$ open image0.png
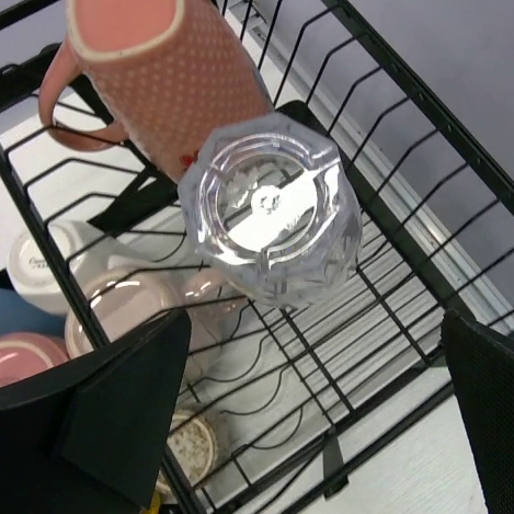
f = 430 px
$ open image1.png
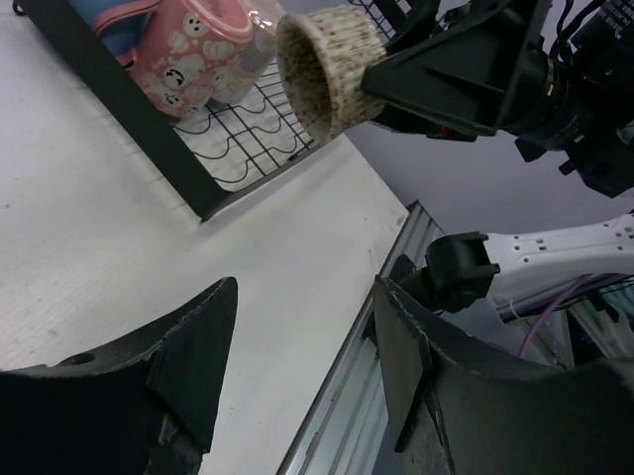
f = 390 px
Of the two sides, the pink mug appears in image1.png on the left.
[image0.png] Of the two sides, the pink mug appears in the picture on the left.
